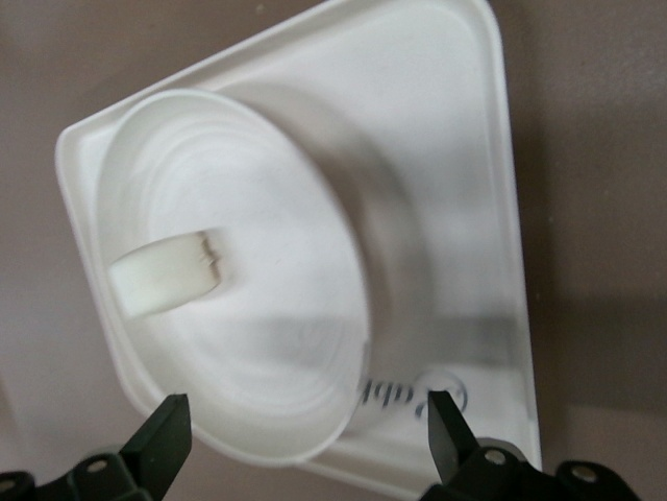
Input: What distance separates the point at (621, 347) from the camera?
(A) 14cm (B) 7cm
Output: (A)
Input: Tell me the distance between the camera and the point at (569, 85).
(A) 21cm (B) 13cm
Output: (B)
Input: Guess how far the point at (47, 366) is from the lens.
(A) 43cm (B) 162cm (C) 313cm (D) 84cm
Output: (A)
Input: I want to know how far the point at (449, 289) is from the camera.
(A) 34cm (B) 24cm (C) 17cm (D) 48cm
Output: (C)
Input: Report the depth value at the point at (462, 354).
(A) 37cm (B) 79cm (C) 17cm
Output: (C)
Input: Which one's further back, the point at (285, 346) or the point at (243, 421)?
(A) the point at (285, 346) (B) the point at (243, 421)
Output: (B)
